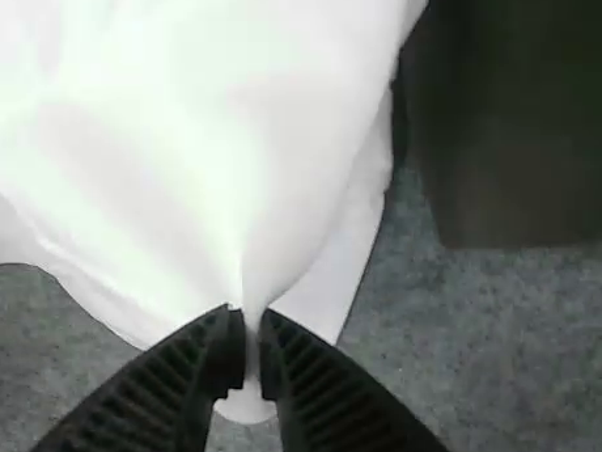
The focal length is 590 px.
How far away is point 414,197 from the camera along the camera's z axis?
0.230 meters

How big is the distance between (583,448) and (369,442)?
22.0 cm

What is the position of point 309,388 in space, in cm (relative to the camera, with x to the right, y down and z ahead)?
(0.1, 2.9, 10.4)

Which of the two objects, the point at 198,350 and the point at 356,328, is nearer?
the point at 198,350

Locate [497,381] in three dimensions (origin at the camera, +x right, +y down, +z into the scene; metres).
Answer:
(0.084, 0.067, 0.257)

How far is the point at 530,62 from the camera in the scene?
0.641ft

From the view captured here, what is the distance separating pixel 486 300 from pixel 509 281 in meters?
0.012

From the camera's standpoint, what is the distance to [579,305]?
244 millimetres

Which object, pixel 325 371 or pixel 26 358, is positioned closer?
pixel 325 371

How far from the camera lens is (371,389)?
0.104 meters

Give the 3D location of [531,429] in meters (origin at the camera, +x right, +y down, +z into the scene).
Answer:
(0.102, 0.090, 0.264)

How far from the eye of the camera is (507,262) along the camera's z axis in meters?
0.239

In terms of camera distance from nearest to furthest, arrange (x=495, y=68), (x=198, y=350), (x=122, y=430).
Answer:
(x=122, y=430) → (x=198, y=350) → (x=495, y=68)

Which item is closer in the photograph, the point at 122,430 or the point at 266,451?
the point at 122,430

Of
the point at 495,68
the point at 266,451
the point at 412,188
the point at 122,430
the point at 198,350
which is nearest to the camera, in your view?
the point at 122,430

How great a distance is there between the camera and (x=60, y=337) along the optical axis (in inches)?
10.02

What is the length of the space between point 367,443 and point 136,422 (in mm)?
36

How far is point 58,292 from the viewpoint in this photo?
246 mm

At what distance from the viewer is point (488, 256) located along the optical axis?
9.36 inches

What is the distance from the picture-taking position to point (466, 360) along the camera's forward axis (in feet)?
0.831

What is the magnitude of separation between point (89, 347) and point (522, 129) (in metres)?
0.194

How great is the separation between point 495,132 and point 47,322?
0.638 feet
